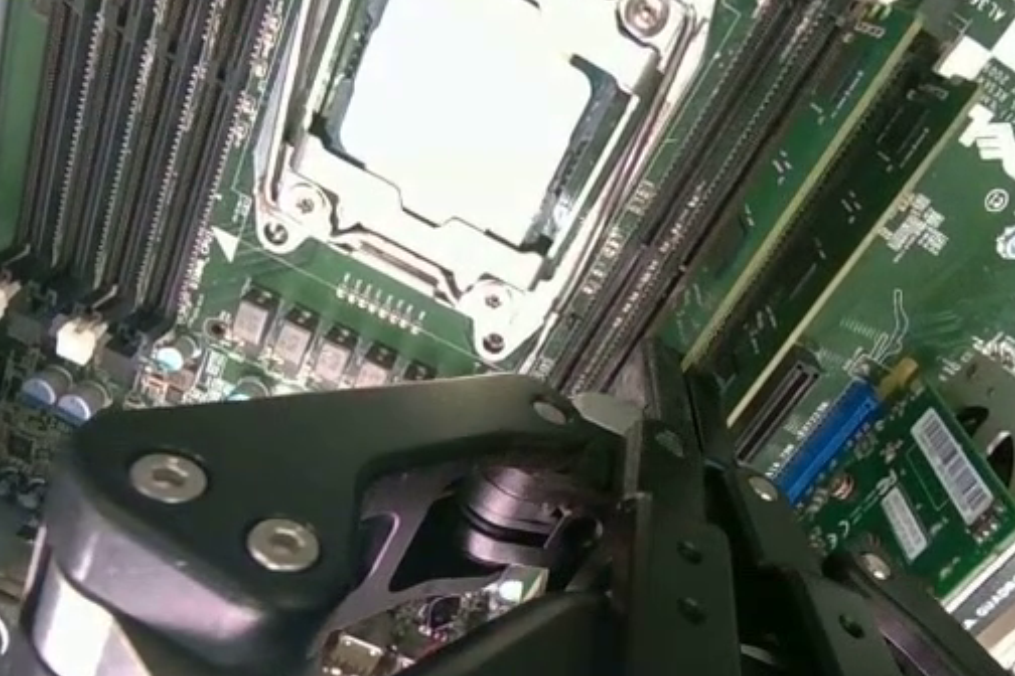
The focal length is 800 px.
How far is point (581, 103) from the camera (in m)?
0.163
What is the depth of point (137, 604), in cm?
6.9
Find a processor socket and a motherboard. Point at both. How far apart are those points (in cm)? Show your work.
Processor socket: pixel (488, 99), depth ≈ 16.2 cm
Motherboard: pixel (883, 184), depth ≈ 15.4 cm
Offset across the image ≈ 8.0 cm
Depth offset = 16.2 - 15.4 = 0.8 cm
Distance = √(offset across the image² + depth offset²) = √(8.0² + 0.8²) = 8.0 cm
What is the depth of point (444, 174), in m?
0.170
